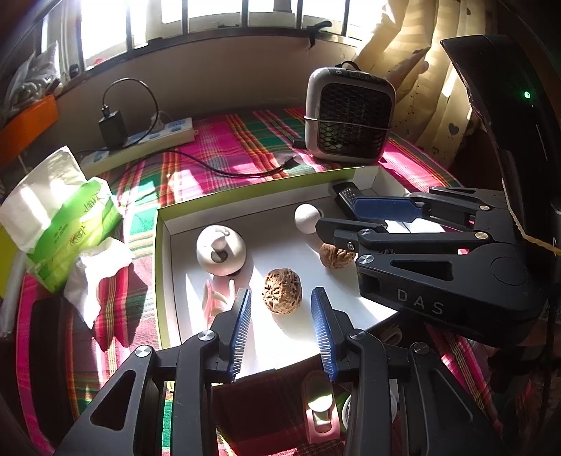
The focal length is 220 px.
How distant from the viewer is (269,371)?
0.311ft

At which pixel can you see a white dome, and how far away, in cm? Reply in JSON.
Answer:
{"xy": [220, 250], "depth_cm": 16.0}

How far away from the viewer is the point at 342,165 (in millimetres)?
279

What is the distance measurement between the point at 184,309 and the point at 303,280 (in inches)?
3.75

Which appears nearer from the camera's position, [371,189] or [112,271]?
[112,271]

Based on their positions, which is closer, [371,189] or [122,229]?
[122,229]

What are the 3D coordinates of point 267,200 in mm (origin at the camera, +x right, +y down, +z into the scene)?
(-13, -37, 206)

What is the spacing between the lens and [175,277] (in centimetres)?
16.3

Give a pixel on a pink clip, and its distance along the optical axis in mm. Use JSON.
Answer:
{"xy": [217, 298], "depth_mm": 140}

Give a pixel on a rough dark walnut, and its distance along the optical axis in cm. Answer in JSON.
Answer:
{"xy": [282, 295], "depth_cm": 13.1}

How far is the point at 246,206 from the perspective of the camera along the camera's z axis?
0.202 m

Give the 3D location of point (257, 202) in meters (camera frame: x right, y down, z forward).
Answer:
(-0.022, -0.035, 0.204)

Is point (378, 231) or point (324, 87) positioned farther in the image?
point (324, 87)

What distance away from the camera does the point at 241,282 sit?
0.165 metres

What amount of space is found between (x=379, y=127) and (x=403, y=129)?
515 millimetres

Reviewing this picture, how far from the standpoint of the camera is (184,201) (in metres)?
0.173

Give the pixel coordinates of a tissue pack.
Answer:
(67, 224)

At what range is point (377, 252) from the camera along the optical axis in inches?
3.80

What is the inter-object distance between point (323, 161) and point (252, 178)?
106mm

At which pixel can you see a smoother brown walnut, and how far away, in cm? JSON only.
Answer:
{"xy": [337, 255], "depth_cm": 16.3}

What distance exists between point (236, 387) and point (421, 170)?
0.401 m

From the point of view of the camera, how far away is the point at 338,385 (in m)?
0.117
